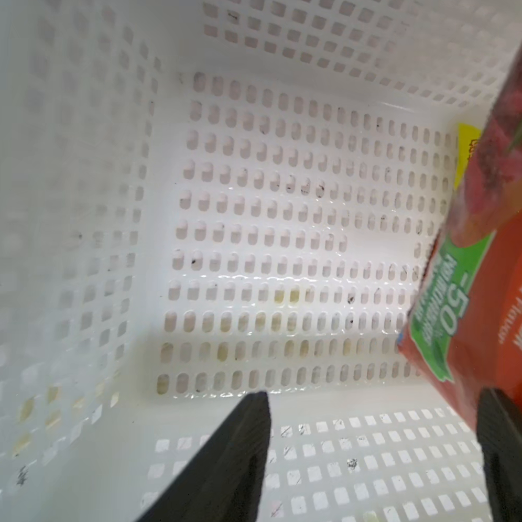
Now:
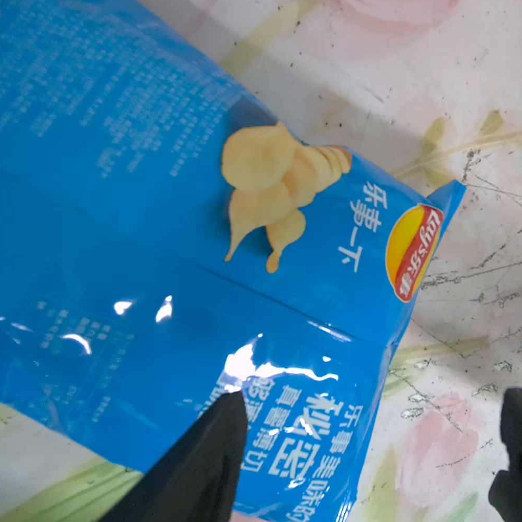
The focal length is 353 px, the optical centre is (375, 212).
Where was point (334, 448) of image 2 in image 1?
out of view
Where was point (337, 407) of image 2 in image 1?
out of view
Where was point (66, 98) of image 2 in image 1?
out of view
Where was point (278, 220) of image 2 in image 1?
out of view
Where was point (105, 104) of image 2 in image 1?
out of view
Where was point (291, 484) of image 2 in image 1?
out of view
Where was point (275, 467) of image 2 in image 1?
out of view
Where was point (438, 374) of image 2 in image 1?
out of view
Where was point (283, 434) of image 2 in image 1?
out of view
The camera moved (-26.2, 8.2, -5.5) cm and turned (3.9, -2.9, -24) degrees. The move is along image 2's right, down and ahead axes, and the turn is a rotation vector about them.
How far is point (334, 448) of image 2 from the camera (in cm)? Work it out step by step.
Match in image 1: out of view, so can't triangulate
Depth by eye ~ 14.2 cm
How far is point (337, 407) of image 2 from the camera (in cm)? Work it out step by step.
Match in image 1: out of view, so can't triangulate
Depth by eye ~ 13.9 cm
